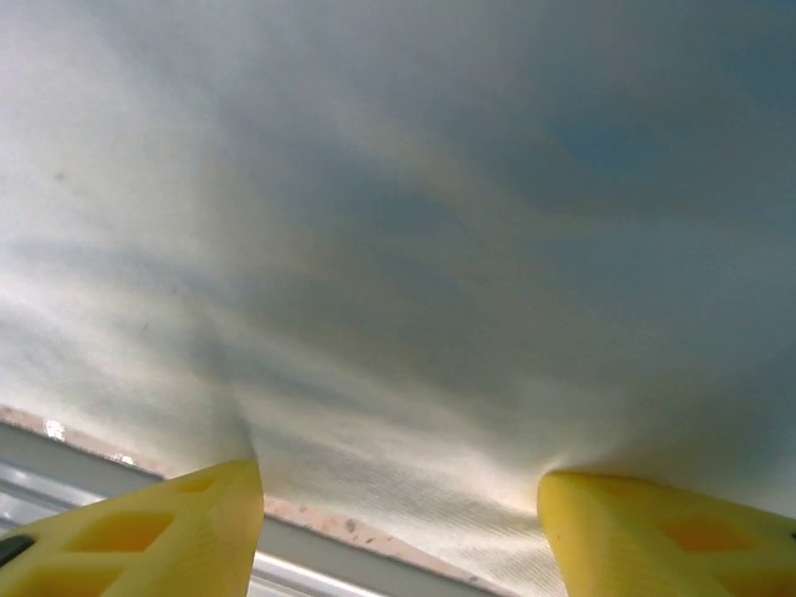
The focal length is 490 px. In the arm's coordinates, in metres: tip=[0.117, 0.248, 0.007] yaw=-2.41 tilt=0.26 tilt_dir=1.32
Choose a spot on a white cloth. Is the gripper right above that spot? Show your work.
White cloth: at (411, 224)
Spot straight below the gripper: (408, 479)
Gap right in the image ≈ 0.001 m
Gap up in the image ≈ 0.055 m
Image right, in the arm's axes = (cos(yaw), sin(yaw)) = (cos(-2.41), sin(-2.41)) = (-0.744, -0.668)
Image up, in the arm's axes = (-sin(yaw), cos(yaw)) = (0.668, -0.744)
Move = gap right · image right + gap up · image up = 0.001 · (-0.744, -0.668) + 0.055 · (0.668, -0.744) = (0.036, -0.042) m
Goal = tip + move = (0.117, 0.248) + (0.036, -0.042) = (0.153, 0.206) m
Distance to move = √(0.036² + (-0.042)²) = 0.055 m
Lined up (within 0.02 m)? 0.055 ≥ 0.02, so no
